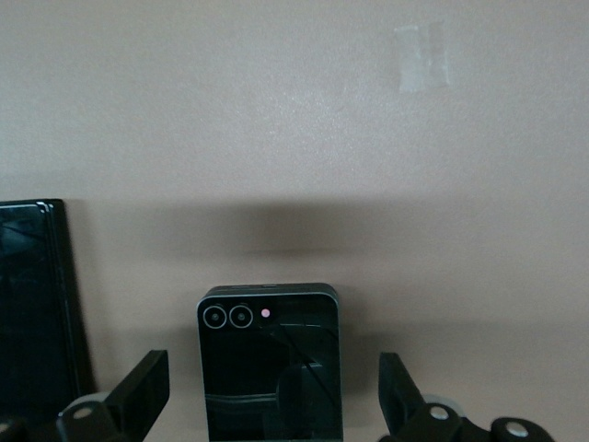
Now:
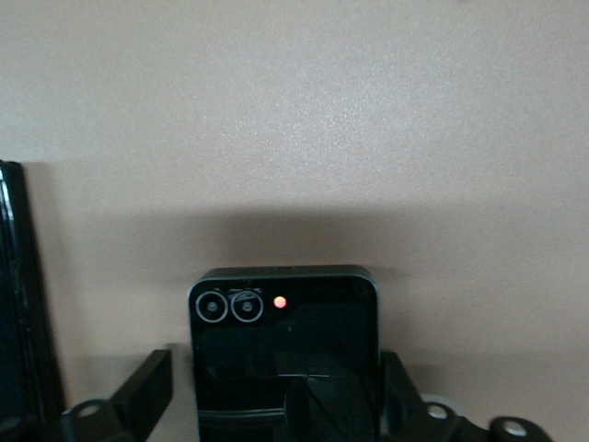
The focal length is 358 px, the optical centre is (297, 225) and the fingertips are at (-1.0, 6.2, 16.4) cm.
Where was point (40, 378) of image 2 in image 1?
[77, 363]
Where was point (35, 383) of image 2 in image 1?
[74, 367]
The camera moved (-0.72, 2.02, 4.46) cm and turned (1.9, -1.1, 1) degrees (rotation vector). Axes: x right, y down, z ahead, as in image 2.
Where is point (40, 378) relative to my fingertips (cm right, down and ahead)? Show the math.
Same point in image 1: (77, 363)
Lens distortion: small
Corrected for the turn = (77, 363) rotated by (-1.9, 1.1, -1) degrees = (86, 379)
Parallax in x = 86 - 40 = 46 px
Pixels from centre = 86 - 297 = -211 px
Depth = (focal length × move right - pixels from centre × move ahead) / parallax = (358 × (-0.72) - (-211) × 4.46) / 46 = (-257.76 - (-941.06)) / 46 = 683.3 / 46 = 14.9 cm
Right of the camera ≈ -10.9 cm
Down from the camera ≈ 6.4 cm
From the fingertips = (right, down, depth) - fingertips = (-10.9, 6.4, 14.9) - (-1.0, 6.2, 16.4) = (-9.9, 0.2, -1.5) cm
Is that point where the fingertips would close? no
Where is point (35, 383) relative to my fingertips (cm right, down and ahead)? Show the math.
Same point in image 1: (74, 367)
Lens distortion: small
Corrected for the turn = (74, 367) rotated by (-1.9, 1.1, -1) degrees = (83, 383)
Parallax in x = 83 - 35 = 48 px
Pixels from centre = 83 - 297 = -214 px
Depth = (focal length × move right - pixels from centre × move ahead) / parallax = (358 × (-0.72) - (-214) × 4.46) / 48 = (-257.76 - (-954.44)) / 48 = 696.68 / 48 = 14.5 cm
Right of the camera = (x - centre x) × depth / focal length = (35 - 297) × 14.5 / 358 = -10.6 cm
Down from the camera = (y - centre y) × depth / focal length = (383 - 225) × 14.5 / 358 = 6.4 cm
From the fingertips = (right, down, depth) - fingertips = (-10.6, 6.4, 14.5) - (-1.0, 6.2, 16.4) = (-9.6, 0.2, -1.9) cm
Is that point where the fingertips would close? no
